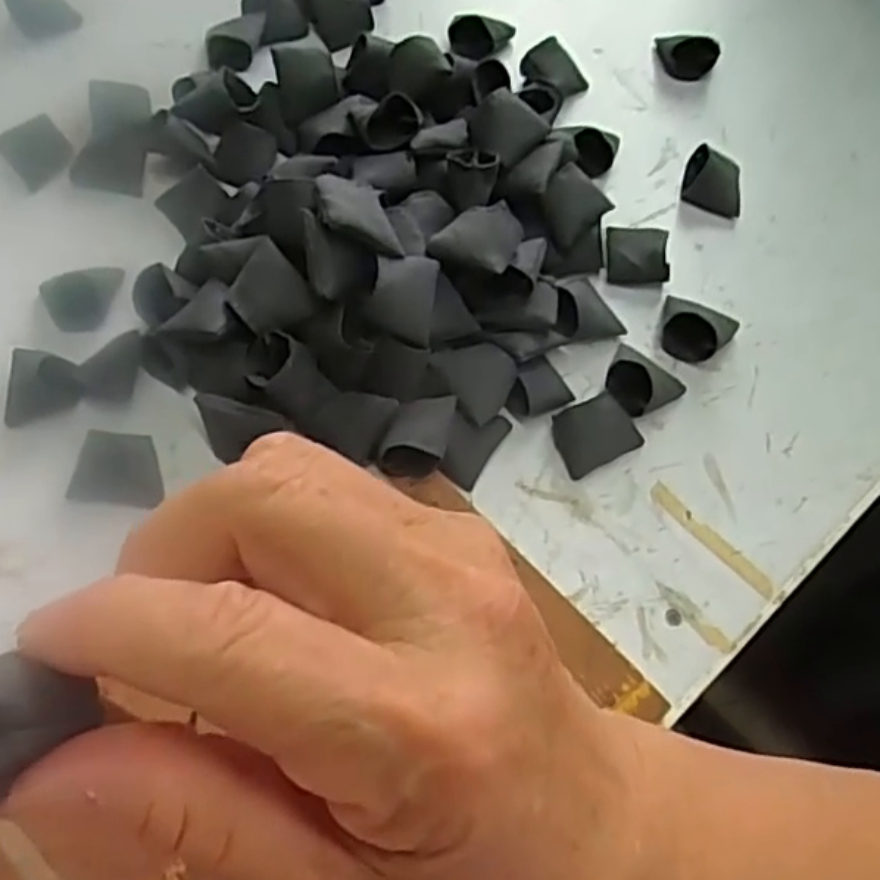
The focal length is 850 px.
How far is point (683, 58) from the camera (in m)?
0.56
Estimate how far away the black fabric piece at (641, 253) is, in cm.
49.0
